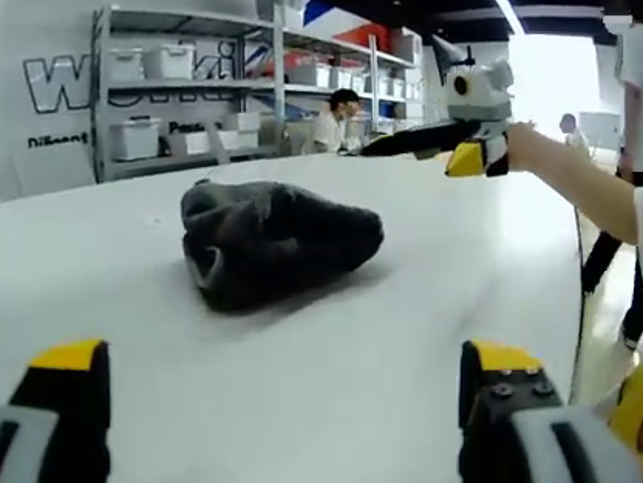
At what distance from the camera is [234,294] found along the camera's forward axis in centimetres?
27.9

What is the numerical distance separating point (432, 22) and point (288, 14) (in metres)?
3.608

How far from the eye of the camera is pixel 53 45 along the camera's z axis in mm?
1430

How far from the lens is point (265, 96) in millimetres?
3114

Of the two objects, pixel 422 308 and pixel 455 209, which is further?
pixel 455 209

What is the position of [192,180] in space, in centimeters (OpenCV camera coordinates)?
(-40.5, -18.5, 95.5)

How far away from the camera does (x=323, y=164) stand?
4.049 ft

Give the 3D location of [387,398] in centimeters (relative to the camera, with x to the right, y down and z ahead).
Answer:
(4.1, 9.9, 18.5)

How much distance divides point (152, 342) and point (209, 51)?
3.227 m

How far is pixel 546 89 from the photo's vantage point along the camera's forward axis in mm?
4324

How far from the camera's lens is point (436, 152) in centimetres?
39.2

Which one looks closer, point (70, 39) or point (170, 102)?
point (70, 39)

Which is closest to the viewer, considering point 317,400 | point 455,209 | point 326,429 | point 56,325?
point 326,429

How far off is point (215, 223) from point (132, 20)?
267.8 centimetres

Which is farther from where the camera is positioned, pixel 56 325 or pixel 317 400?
pixel 56 325

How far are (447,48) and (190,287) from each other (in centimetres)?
248.4

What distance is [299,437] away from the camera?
157 mm

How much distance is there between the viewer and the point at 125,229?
0.480m

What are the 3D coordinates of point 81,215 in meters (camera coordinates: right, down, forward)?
(-0.505, -0.037, 0.552)

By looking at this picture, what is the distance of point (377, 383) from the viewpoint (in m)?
0.199

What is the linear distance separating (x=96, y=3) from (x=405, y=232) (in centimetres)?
286.3

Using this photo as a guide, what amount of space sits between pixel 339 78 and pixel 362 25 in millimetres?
1722

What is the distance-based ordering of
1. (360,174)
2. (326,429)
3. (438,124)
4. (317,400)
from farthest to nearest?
(360,174) > (438,124) > (317,400) > (326,429)
